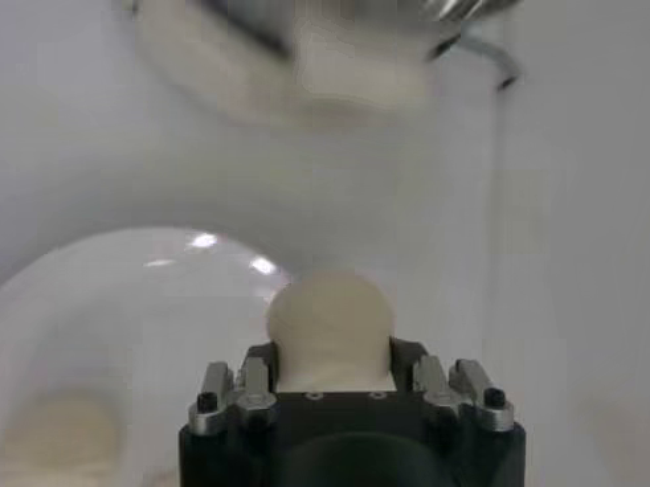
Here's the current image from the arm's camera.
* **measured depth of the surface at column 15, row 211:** 32.3 cm
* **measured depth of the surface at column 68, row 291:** 32.3 cm
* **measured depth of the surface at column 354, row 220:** 44.9 cm
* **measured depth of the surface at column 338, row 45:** 22.1 cm
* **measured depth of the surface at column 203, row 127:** 38.8 cm
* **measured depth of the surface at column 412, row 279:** 47.6 cm
